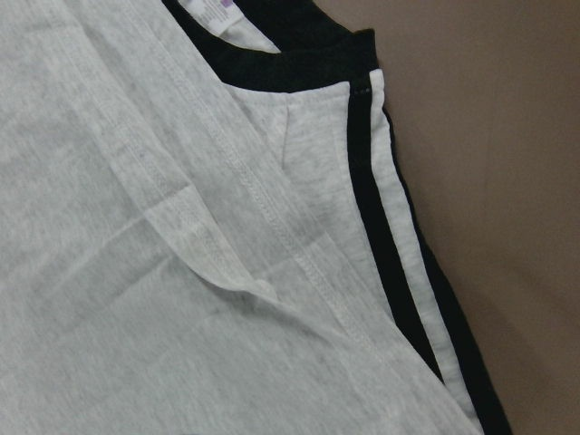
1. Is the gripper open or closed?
Can't tell; the gripper isn't in view.
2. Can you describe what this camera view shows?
A light grey garment with black trim and black stripes lies folded over on a plain brown surface. The fabric fills most of the left and centre of the view, with a black neckband-like edge near the top. The bare brown surface is visible on the right.
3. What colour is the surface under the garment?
Brown
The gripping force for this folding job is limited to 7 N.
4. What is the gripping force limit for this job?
7 N
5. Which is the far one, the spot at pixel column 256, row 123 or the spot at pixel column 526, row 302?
The spot at pixel column 256, row 123 is the more distant one.
